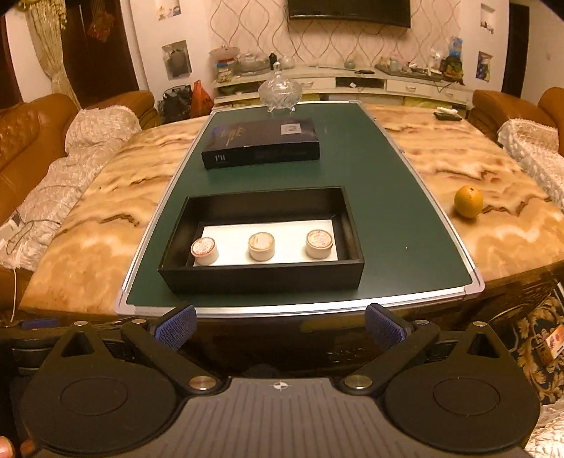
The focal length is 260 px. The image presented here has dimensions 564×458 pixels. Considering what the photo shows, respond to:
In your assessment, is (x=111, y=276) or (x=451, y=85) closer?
(x=111, y=276)

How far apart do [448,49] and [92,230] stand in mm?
3109

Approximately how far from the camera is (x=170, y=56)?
1.89 metres

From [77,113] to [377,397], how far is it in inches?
80.47

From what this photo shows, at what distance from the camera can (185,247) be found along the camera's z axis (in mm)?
408

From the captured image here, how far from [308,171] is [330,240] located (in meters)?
0.23

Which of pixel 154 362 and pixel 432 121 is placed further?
pixel 432 121

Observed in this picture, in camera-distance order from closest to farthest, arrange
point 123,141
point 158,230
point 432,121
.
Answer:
point 158,230 < point 432,121 < point 123,141

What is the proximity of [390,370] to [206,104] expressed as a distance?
238.0cm

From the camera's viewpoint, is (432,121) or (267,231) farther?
(432,121)

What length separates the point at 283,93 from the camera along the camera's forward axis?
80.9 cm

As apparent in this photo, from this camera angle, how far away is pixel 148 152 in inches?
30.92

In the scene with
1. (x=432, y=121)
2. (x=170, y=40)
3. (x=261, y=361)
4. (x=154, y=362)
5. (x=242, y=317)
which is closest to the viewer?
(x=154, y=362)

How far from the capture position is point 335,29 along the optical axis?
6.110 ft

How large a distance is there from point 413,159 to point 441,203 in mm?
183

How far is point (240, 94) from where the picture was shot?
2.02 metres

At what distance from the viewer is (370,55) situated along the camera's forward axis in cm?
201.1

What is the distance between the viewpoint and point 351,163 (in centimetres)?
58.9

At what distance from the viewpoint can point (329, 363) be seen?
55.2 centimetres

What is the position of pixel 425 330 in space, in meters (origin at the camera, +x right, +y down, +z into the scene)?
(0.049, 0.034, 0.077)

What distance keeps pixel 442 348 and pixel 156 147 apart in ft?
3.08

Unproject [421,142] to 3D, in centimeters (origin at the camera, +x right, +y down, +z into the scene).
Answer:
(42.0, -26.6, 69.7)

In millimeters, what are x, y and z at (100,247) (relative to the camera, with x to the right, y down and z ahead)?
(-387, 34, 472)
